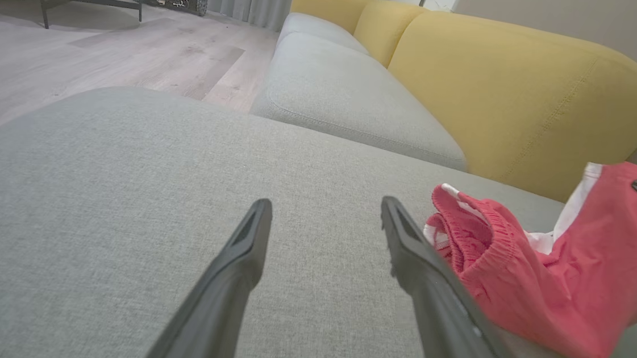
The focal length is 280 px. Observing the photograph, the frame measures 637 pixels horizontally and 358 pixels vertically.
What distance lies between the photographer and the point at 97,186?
0.742 ft

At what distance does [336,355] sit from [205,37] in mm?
2496

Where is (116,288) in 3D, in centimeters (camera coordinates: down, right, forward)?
(6.7, -12.4, 16.8)

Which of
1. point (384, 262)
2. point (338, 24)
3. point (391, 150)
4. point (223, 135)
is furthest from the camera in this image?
point (338, 24)

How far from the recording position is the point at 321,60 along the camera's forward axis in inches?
37.79

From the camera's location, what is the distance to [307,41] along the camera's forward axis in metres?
1.21

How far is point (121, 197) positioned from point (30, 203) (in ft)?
0.19

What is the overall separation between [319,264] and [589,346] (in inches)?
8.44

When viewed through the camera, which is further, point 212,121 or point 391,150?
point 391,150

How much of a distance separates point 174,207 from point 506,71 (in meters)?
0.84

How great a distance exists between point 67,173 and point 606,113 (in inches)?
35.56

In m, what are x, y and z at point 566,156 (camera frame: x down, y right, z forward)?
(-0.053, 0.573, 0.613)

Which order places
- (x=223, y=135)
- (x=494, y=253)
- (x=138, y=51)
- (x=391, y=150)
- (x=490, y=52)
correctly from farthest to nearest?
(x=138, y=51) > (x=490, y=52) > (x=391, y=150) > (x=223, y=135) > (x=494, y=253)

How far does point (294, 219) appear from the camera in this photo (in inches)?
10.07

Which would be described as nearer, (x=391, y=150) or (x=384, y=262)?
(x=384, y=262)

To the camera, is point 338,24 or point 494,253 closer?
point 494,253

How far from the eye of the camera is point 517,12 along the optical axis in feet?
3.73

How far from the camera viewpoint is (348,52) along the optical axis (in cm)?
128.5

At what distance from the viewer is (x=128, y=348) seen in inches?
5.80

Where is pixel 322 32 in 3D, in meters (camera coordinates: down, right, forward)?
(-0.916, 0.026, 1.734)

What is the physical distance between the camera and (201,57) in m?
1.73

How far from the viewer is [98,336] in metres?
0.15

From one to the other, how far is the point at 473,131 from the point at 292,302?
0.77 metres
